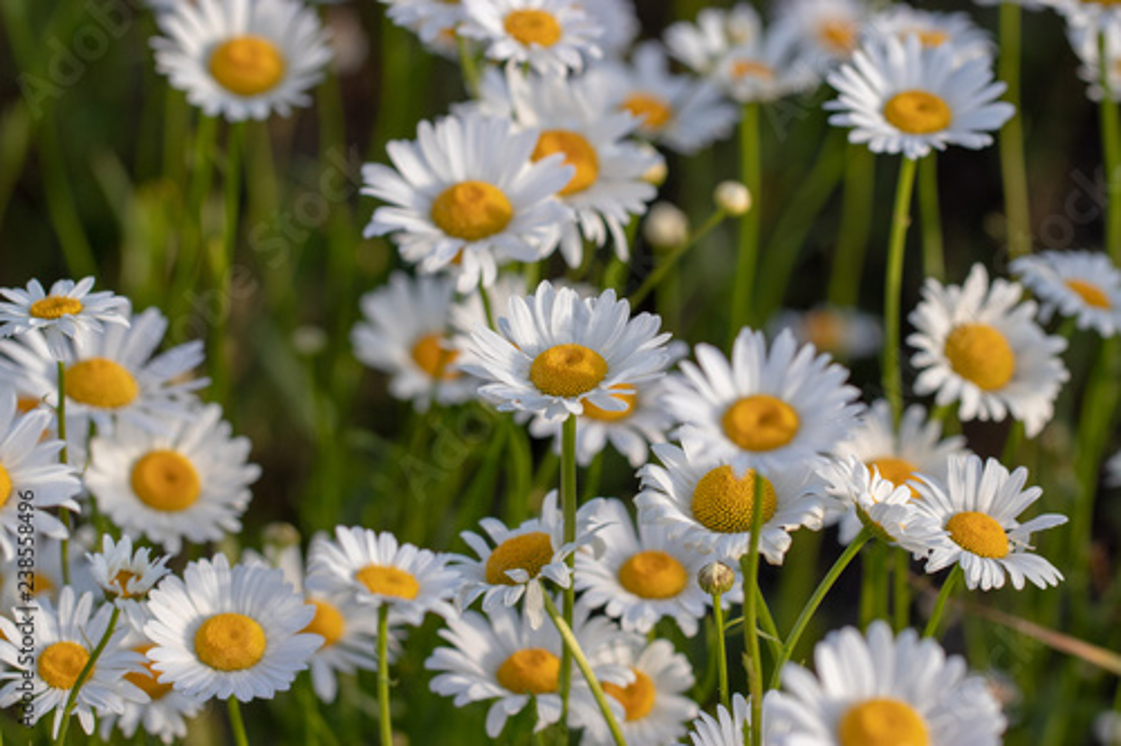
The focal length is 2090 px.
<question>Please estimate the real-world length of the daisy flower at pixel (884, 695), taking its longest visible dimension. I need it in mm.</question>
<answer>37 millimeters</answer>
<question>The yellow pollen disc at pixel (729, 500) — how wide is it in reality? I need it in mm.</question>
<answer>16 millimeters</answer>
<question>how far away is the green stem at pixel (895, 290) from the yellow pollen disc at pixel (729, 500)
I need it in mm.</question>
<answer>119 millimeters</answer>
